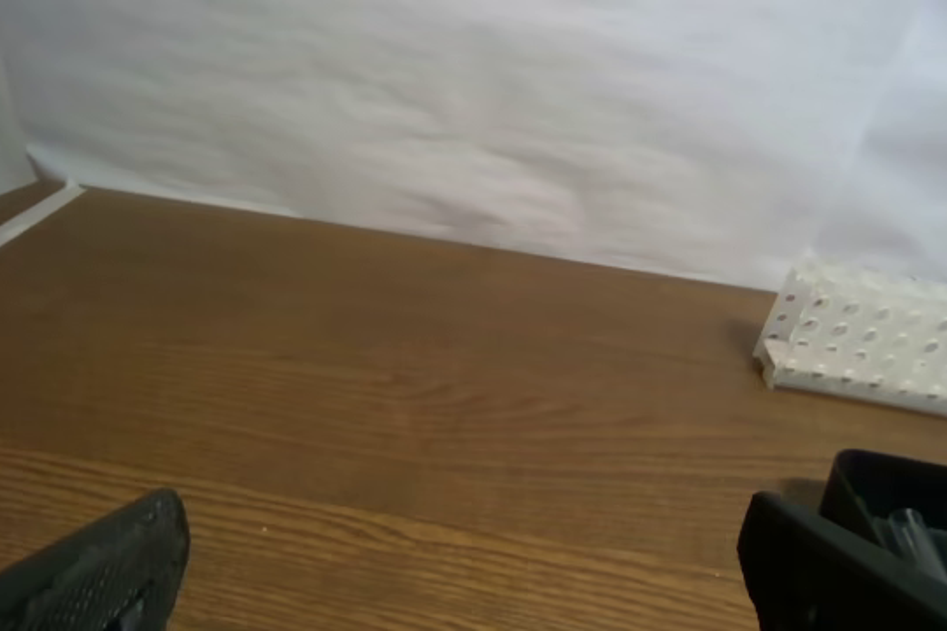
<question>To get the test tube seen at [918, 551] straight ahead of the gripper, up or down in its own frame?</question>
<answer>Down</answer>
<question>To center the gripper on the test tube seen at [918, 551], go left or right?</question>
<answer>right</answer>
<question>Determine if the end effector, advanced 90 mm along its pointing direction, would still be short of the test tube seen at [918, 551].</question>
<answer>Yes</answer>
